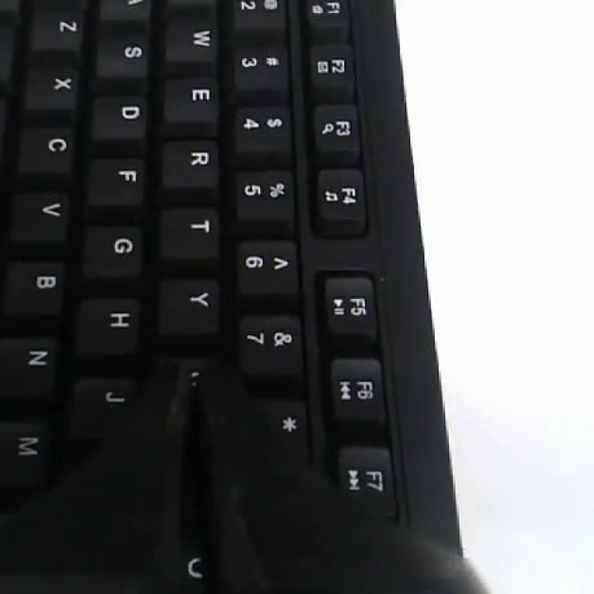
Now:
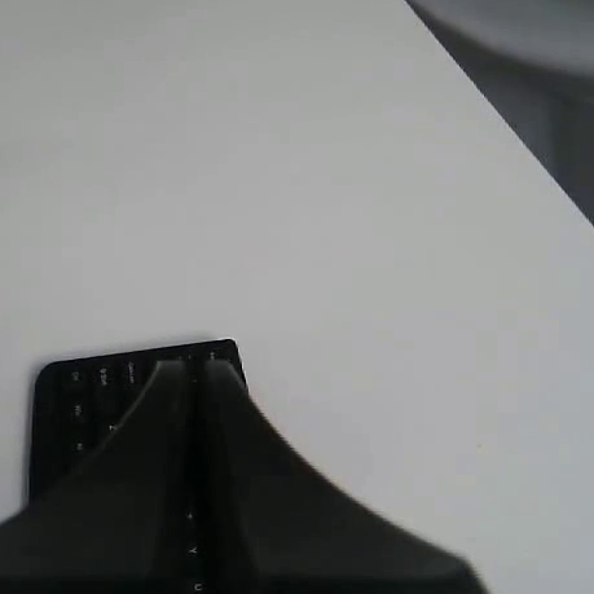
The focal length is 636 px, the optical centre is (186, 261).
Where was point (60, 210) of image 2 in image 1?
out of view
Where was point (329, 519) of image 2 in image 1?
on the gripper
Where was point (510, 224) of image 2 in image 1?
out of view
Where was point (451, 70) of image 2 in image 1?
out of view
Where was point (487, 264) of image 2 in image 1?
out of view
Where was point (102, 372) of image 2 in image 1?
out of view
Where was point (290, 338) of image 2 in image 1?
out of view
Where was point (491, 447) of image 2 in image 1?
out of view
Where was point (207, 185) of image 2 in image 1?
out of view
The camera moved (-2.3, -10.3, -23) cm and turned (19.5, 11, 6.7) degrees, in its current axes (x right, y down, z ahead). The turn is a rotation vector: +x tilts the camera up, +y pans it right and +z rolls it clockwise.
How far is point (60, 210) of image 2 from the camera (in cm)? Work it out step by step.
In image 1: out of view, so can't triangulate
Depth by eye: about 55.0 cm
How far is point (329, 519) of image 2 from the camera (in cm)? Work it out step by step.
In image 1: it moves with the camera, so can't triangulate
Depth by eye: about 6.5 cm
